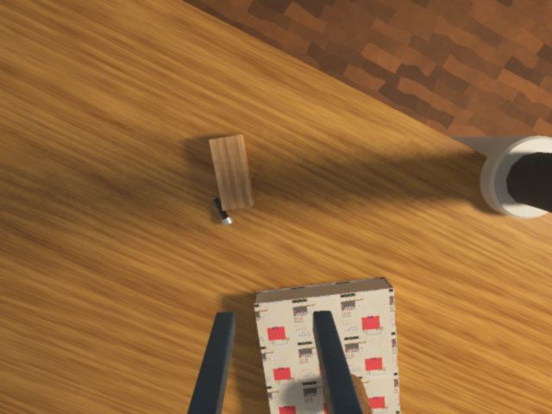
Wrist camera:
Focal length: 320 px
The z-distance from the camera to the bolt seen at x=222, y=213 is 363 millimeters.
Of the block seen at x=232, y=172 and the spot at pixel x=16, y=331, the lower depth value goes to the block seen at x=232, y=172.
The distance of the book seen at x=358, y=335 from the spot at pixel x=182, y=204 is about 255 millimeters.
Seen from the camera, the spot at pixel x=16, y=179 lies at a depth of 364 millimeters.
